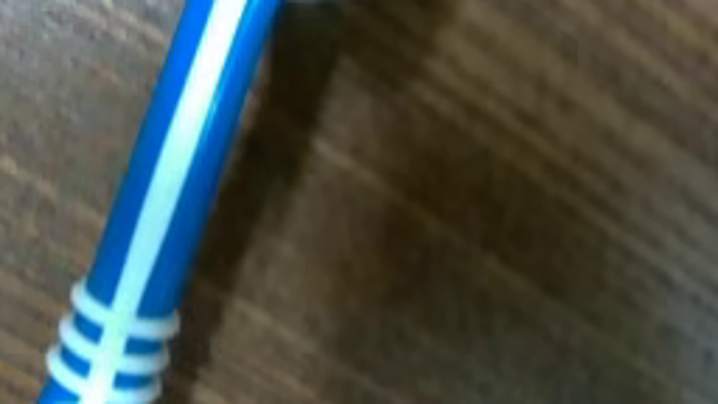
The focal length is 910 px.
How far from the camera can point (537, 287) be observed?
0.08m

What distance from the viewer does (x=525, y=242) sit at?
0.08m

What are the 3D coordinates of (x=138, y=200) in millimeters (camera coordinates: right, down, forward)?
(-16, 0, 66)

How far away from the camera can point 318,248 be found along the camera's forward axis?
82 mm

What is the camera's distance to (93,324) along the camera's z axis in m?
0.07

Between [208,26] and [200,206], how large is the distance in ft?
0.04

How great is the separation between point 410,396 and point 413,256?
1.4 cm

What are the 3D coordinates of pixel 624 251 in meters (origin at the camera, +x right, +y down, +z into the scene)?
(0.024, 0.005, 0.083)

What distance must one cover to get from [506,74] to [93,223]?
0.125 feet

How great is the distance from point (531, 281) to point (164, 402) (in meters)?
0.04

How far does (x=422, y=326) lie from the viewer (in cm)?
8.4

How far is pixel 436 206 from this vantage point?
81mm

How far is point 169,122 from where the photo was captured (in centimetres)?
6.4

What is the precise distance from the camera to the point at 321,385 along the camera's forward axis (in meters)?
0.09

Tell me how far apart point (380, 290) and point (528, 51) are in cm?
2.4

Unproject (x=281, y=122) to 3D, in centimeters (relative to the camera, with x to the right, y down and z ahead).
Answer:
(-0.7, -0.7, 7.9)

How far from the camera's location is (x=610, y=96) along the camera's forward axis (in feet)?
0.26

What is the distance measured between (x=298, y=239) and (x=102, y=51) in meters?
0.02
